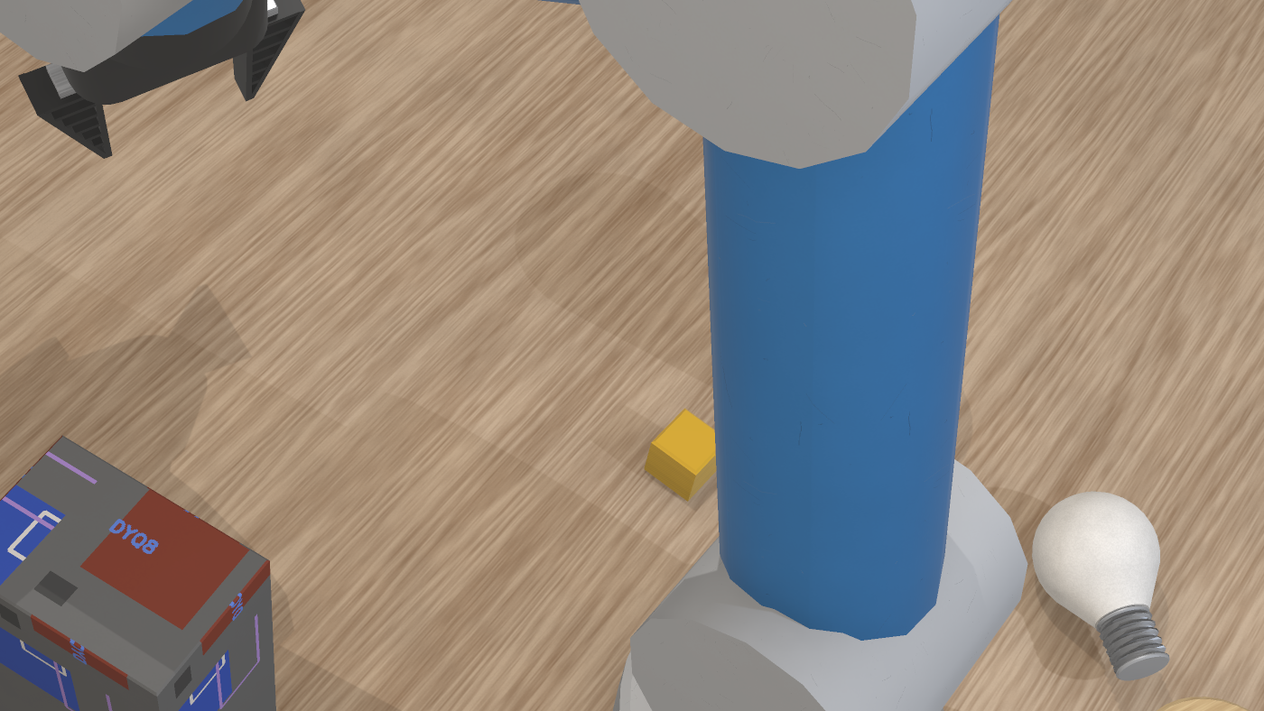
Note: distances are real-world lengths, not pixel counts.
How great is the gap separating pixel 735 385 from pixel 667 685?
16.7 cm

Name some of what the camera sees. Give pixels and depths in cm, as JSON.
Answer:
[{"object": "bulb", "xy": [1104, 575], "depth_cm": 84.6}]

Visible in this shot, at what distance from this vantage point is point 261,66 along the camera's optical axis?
0.785m

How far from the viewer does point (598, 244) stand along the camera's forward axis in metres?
0.978

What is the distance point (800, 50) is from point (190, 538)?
1.029 feet

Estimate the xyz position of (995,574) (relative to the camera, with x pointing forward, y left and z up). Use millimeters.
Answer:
(715, -139, -84)

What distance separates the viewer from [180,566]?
651mm

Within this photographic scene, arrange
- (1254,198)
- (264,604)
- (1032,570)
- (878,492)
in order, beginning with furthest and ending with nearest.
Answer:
(1254,198), (1032,570), (264,604), (878,492)

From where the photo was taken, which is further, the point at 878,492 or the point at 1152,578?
the point at 1152,578

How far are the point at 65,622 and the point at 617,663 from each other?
282mm

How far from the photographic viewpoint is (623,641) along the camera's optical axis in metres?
0.847

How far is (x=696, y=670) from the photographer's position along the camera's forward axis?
697 mm

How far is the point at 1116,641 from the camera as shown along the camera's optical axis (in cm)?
84.2

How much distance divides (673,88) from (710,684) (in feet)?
0.918

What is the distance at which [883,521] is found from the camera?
24.62 inches

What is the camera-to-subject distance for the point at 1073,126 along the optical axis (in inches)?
42.37

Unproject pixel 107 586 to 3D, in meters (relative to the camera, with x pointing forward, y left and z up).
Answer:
(0.643, 0.181, -0.080)

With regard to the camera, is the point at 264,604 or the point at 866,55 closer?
the point at 866,55
